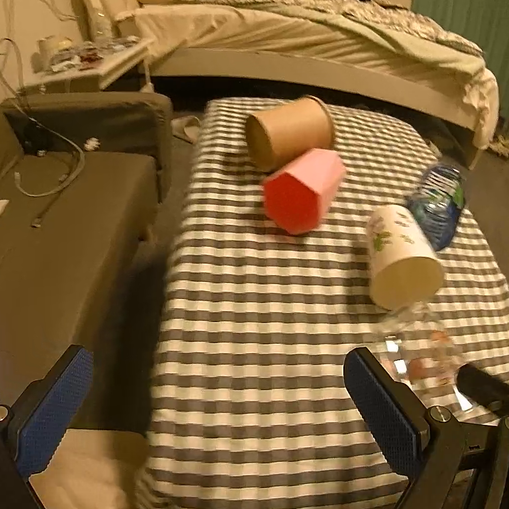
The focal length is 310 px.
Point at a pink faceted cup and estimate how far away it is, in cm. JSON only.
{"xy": [301, 193], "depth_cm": 26.5}
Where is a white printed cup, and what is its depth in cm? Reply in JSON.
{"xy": [403, 257], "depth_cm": 20.6}
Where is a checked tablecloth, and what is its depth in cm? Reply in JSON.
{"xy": [259, 320], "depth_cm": 24.8}
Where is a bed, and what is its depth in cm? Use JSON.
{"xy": [304, 36], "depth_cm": 102.8}
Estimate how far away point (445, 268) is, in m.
0.274
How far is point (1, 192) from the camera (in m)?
0.683
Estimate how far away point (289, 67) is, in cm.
114.8
